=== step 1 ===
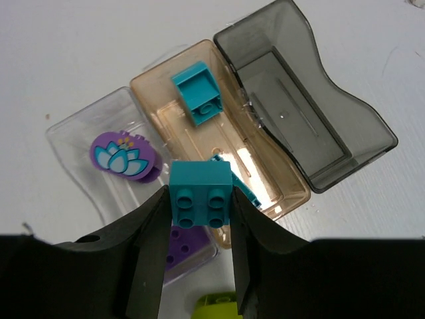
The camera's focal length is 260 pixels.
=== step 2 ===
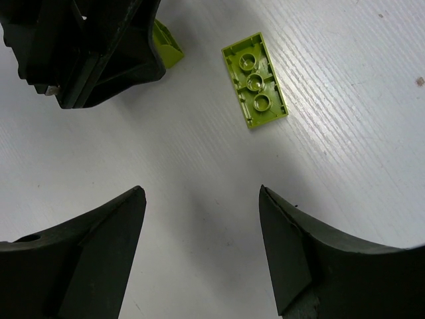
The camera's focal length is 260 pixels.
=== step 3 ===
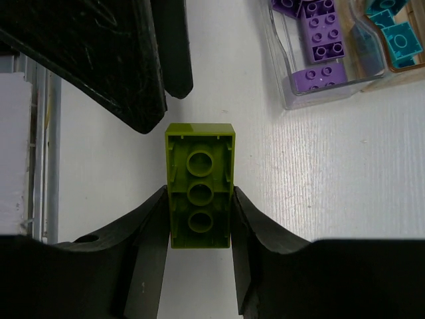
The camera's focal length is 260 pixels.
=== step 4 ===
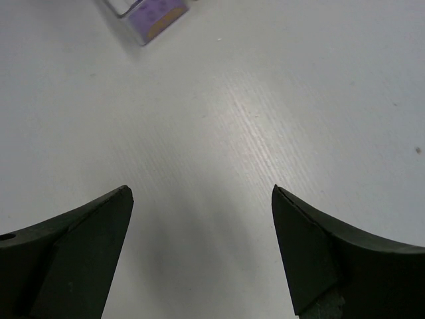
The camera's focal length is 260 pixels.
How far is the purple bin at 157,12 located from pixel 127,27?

4.7 cm

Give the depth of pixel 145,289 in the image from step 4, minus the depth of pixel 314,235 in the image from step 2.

20.9 cm

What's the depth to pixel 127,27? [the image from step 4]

29.7 cm

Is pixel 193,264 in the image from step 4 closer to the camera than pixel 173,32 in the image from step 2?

no

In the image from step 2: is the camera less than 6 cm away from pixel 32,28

no

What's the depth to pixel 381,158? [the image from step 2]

19.9 cm

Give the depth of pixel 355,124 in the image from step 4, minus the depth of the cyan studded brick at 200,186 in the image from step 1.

15.5 cm

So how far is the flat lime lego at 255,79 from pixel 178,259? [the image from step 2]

18.1 cm

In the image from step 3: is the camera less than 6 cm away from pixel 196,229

no

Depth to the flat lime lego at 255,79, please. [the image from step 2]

19.9 cm

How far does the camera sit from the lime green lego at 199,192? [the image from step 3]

13.1 cm

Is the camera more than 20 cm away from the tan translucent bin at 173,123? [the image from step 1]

yes

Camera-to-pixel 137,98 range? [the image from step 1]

21.7 cm

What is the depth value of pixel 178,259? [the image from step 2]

25.6 cm

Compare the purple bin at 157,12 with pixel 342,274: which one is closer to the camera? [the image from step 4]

pixel 342,274

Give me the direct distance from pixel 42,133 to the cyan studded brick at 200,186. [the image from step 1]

24.5 cm

